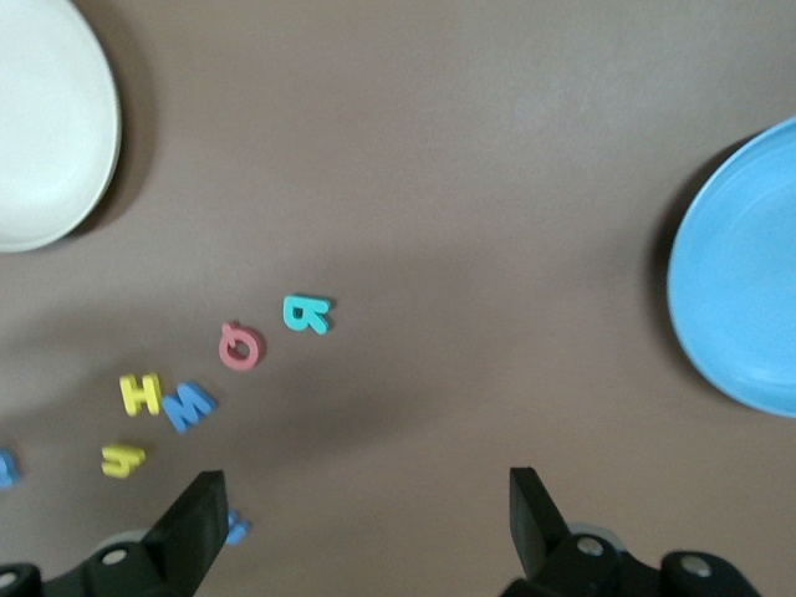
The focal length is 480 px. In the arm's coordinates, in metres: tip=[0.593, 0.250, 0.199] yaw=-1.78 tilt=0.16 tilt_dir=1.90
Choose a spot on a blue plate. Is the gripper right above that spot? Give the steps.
Blue plate: at (734, 254)
Going straight down, the gripper lands at: (421, 327)
Offset right in the image ≈ 0.209 m
Offset up in the image ≈ 0.055 m
Image right, in the arm's axes = (cos(yaw), sin(yaw)) = (cos(-1.78), sin(-1.78)) = (-0.208, -0.978)
Image up, in the arm's axes = (-sin(yaw), cos(yaw)) = (0.978, -0.208)
Move = offset right × image right + offset up × image up = 0.209 × (-0.208, -0.978) + 0.055 × (0.978, -0.208) = (0.010, -0.216) m
Target = tip + move = (0.593, 0.250) + (0.010, -0.216) = (0.603, 0.034) m
Distance to move = √(0.010² + (-0.216)²) = 0.216 m
Lined up (within 0.02 m)? 0.216 ≥ 0.02, so no
